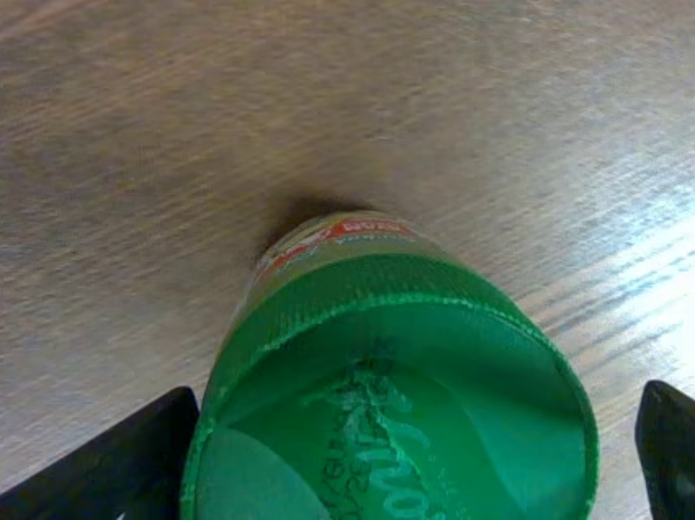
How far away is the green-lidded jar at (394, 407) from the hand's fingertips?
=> 12 mm
